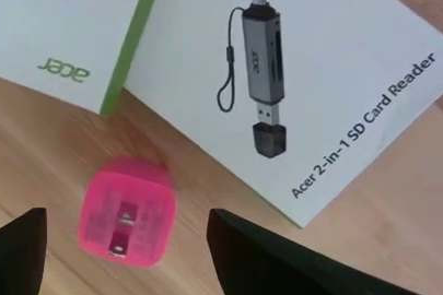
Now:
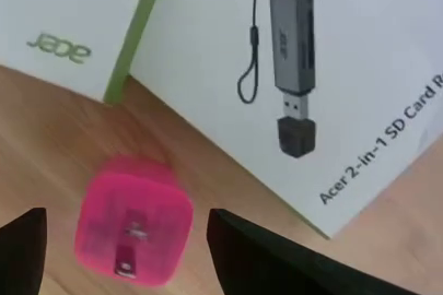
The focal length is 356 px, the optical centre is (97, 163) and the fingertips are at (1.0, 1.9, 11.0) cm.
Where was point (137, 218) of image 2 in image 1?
[129, 209]
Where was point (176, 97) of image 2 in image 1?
[165, 108]
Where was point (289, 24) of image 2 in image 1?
[260, 44]
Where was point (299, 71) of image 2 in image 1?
[270, 83]
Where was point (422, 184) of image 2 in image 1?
[389, 179]
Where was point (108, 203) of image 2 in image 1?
[106, 197]
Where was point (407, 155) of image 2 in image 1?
[368, 154]
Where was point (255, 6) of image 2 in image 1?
[230, 29]
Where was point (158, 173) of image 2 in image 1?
[148, 172]
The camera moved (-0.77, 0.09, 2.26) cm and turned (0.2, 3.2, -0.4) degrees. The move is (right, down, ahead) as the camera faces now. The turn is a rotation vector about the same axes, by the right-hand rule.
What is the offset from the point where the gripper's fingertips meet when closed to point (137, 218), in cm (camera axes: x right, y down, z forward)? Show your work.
Same point in image 1: (129, 209)
Lens distortion: small
With the camera's turn undone = (129, 209) rotated by (-0.2, -3.2, 0.4) degrees = (109, 210)
Parallax in x = 109 − 137 = -28 px
Pixels from centre = 109 − 97 = 12 px
Depth = (focal length × move right − pixels from centre × move ahead) ÷ parallax = (356 × (-0.77) − 12 × 2.26) ÷ (-28) = (-274.12 − 27.12) ÷ (-28) = -301.24 ÷ (-28) = 10.8 cm
Right of the camera = (x − centre x) × depth ÷ focal length = (137 − 97) × 10.8 ÷ 356 = 1.2 cm
Down from the camera = (y − centre y) × depth ÷ focal length = (218 − 163) × 10.8 ÷ 356 = 1.7 cm
From the fingertips = (right, down, depth) − fingertips = (1.2, 1.7, 10.8) − (1.0, 1.9, 11.0) = (0.2, -0.2, -0.2) cm
Would closing now pinch that exact spot? yes
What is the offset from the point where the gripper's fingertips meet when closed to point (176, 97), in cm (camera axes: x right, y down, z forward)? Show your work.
Same point in image 1: (165, 108)
Lens distortion: small
With the camera's turn undone = (165, 108) rotated by (-0.2, -3.2, 0.4) degrees = (145, 110)
Parallax in x = 145 − 176 = -31 px
Pixels from centre = 145 − 97 = 48 px
Depth = (focal length × move right − pixels from centre × move ahead) ÷ parallax = (356 × (-0.77) − 48 × 2.26) ÷ (-31) = (-274.12 − 108.48) ÷ (-31) = -382.6 ÷ (-31) = 12.3 cm
Right of the camera = (x − centre x) × depth ÷ focal length = (176 − 97) × 12.3 ÷ 356 = 2.7 cm
Down from the camera = (y − centre y) × depth ÷ focal length = (97 − 163) × 12.3 ÷ 356 = -2.3 cm
From the fingertips = (right, down, depth) − fingertips = (2.7, -2.3, 12.3) − (1.0, 1.9, 11.0) = (1.7, -4.2, 1.3) cm
Would closing now pinch that exact spot? no
